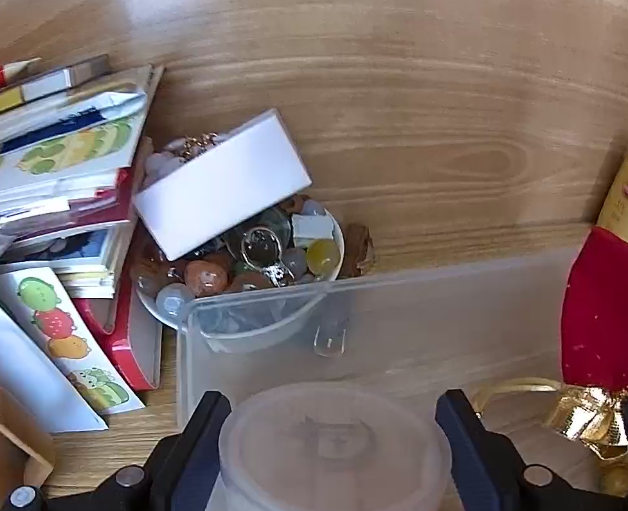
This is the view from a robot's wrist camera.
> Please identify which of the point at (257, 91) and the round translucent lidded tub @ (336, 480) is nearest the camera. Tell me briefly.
The nearer one is the round translucent lidded tub @ (336, 480).
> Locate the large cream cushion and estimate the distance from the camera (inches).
I'd need a view that shows the large cream cushion, and this one doesn't.
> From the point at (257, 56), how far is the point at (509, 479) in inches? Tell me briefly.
Straight line: 8.2 in.
